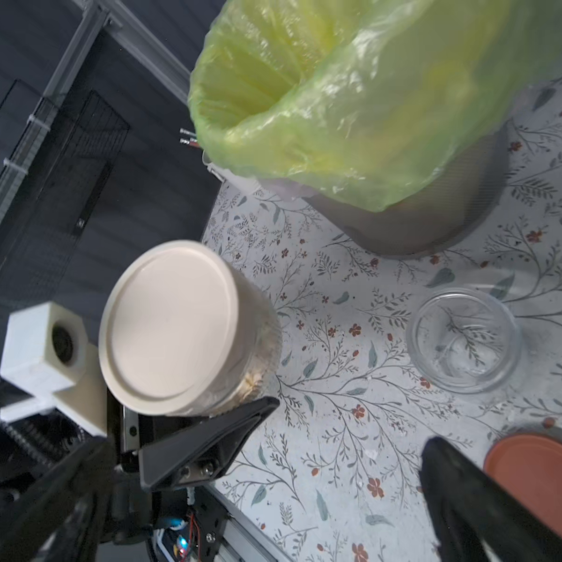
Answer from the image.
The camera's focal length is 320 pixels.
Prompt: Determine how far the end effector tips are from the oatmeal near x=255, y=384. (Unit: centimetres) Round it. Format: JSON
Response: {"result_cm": 8}

